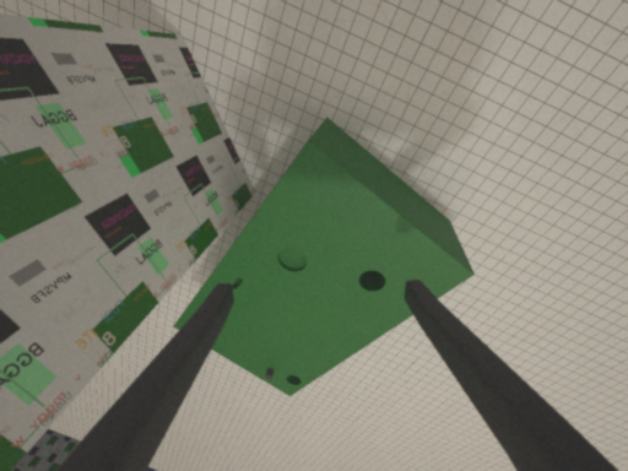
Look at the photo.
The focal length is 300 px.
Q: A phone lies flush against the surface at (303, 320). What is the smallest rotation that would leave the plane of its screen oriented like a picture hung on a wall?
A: 90°
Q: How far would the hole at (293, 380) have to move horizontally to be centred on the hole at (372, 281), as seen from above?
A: 0.142 m
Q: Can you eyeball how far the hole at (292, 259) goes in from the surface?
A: 0.004 m
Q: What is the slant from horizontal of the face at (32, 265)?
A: 90°
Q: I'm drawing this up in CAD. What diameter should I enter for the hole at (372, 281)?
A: 0.018 m
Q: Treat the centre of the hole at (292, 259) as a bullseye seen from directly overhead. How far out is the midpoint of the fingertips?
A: 0.040 m
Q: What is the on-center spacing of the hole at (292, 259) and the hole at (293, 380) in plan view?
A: 0.140 m
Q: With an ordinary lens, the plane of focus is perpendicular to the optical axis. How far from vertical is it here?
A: 58°
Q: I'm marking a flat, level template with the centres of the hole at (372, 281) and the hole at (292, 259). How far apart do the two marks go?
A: 0.057 m
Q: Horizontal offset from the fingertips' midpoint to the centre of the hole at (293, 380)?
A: 0.171 m
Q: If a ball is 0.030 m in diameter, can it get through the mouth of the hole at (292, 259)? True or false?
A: false
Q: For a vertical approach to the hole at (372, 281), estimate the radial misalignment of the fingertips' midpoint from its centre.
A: 0.048 m
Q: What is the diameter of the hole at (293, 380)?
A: 0.014 m
